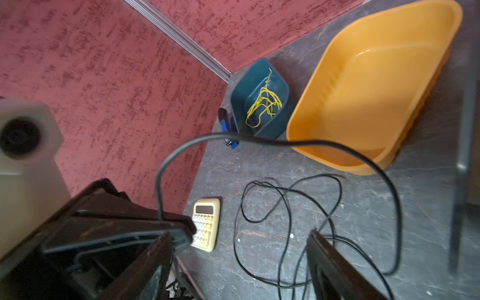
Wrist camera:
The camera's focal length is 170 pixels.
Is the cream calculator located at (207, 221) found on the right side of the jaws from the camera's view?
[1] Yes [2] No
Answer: [2] No
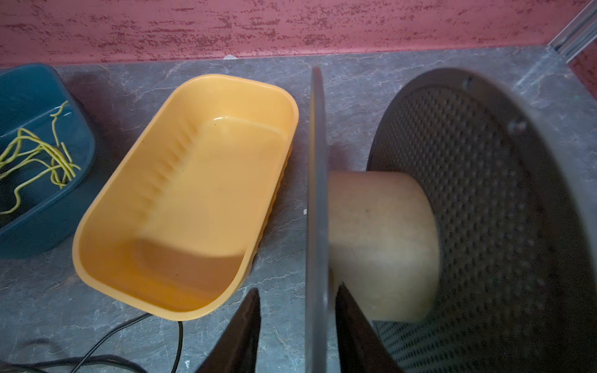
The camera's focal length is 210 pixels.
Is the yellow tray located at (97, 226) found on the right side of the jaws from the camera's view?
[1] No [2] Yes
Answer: [1] No
